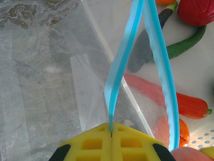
Distance between the zip-top bag at 50,70 and the red pepper at 197,11 please
(in inches) Round it.
Answer:
Roughly 11 in.
i need the depth for the carrot at 188,105
(in inches) Round it.
Answer:
Roughly 9 in.
If I'm looking through this camera, how far away is the zip-top bag at 50,70, in inches? Round it.
Answer:
Roughly 10 in.
Camera-to-red pepper at 197,11 range, in inches? Round it.
Answer:
Roughly 9 in.
Distance of the cucumber at 187,41 from the lens, in inches? Round it.
Answer:
Roughly 10 in.
